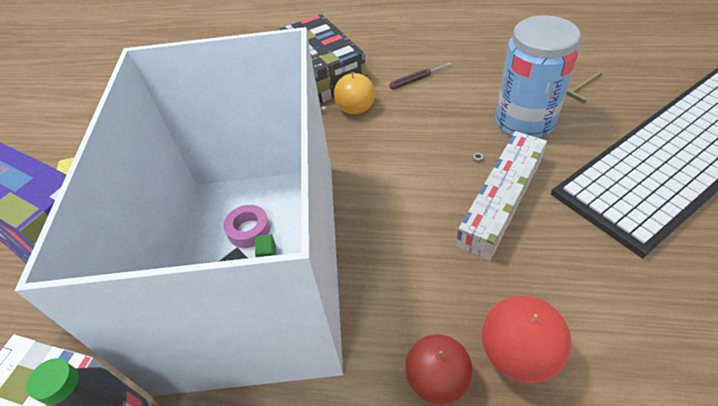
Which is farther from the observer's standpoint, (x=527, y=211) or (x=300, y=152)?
(x=300, y=152)

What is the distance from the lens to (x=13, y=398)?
42.5cm

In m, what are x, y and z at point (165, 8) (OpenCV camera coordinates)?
(-0.431, -0.434, 1.038)

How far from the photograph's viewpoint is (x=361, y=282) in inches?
21.66

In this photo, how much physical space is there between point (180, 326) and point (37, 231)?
0.14m

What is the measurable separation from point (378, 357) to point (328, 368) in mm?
57

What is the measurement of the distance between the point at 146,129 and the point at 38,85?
1.701 feet

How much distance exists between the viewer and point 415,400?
460 mm

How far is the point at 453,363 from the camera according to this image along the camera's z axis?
0.42 metres

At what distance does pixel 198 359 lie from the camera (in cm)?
42.4

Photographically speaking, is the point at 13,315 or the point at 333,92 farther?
the point at 333,92

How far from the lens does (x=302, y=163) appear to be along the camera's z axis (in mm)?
372

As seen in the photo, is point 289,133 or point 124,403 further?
point 289,133

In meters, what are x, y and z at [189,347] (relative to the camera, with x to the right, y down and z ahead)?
(-0.146, 0.125, 0.402)

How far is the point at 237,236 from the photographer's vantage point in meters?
0.58

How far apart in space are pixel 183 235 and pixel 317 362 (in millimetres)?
266

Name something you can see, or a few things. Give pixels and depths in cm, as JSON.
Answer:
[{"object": "hex key", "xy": [582, 85], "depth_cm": 73.9}, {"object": "block", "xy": [265, 246], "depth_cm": 55.8}, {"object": "screwdriver", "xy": [413, 77], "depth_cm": 78.1}]

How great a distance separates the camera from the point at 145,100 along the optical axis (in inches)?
21.10
